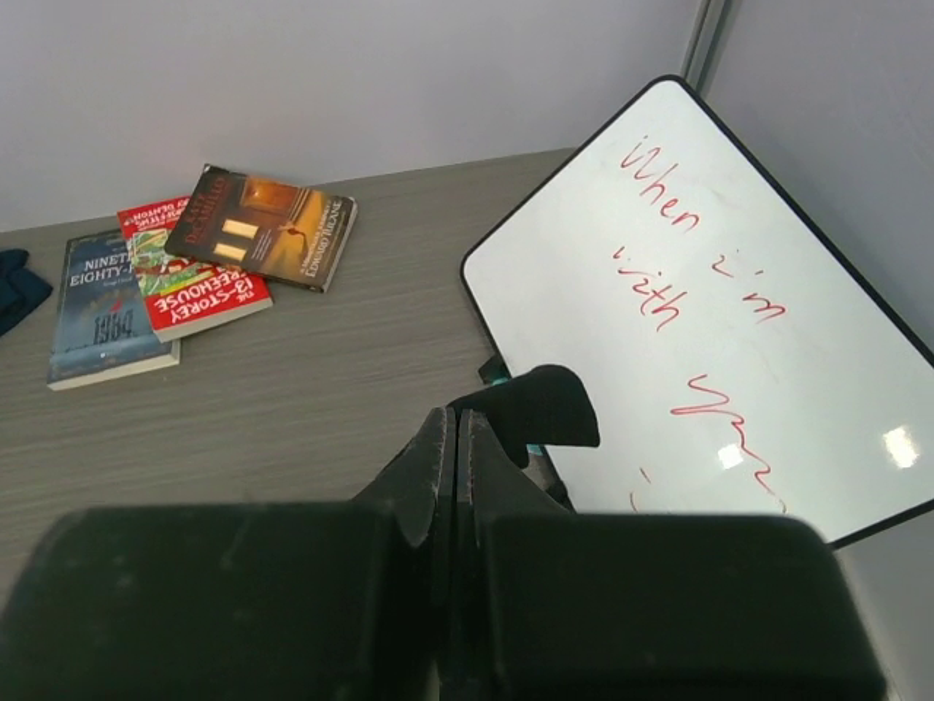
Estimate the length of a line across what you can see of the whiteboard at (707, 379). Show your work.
Actual span ≈ 41.1 cm
Edges: (536, 191), (852, 539)
Apparent span = sqrt((852 - 536)^2 + (539 - 191)^2) = 470 px
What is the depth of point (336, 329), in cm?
65.7
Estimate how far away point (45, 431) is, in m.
0.62
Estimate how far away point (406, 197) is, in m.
0.74
